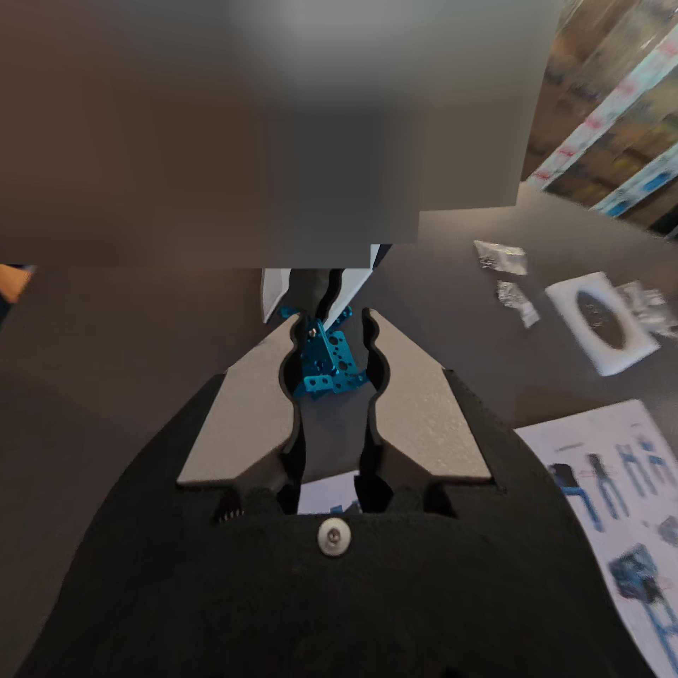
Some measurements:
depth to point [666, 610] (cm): 21
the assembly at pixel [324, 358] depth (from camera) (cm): 18
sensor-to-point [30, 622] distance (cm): 12
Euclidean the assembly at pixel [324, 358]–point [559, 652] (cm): 15
